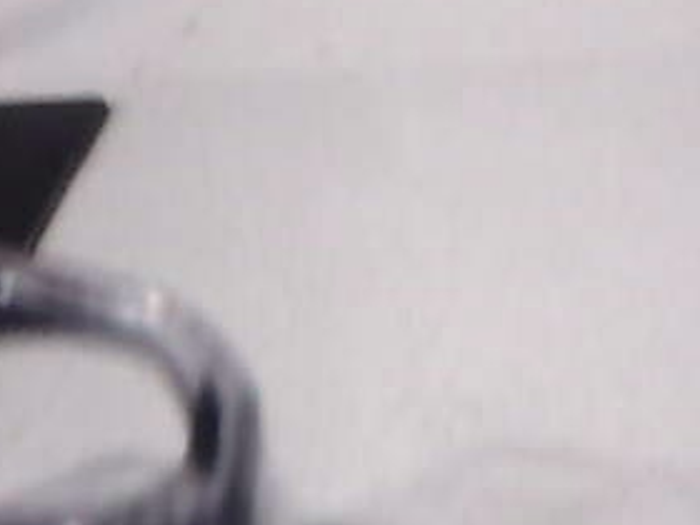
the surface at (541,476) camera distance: 0.19 meters
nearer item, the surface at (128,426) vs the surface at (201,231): the surface at (128,426)
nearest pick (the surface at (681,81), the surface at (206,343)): the surface at (206,343)
